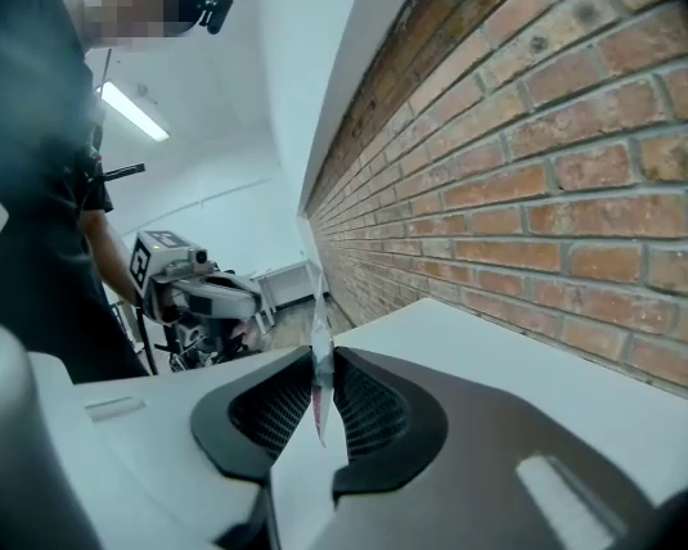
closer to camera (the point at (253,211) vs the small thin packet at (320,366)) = the small thin packet at (320,366)
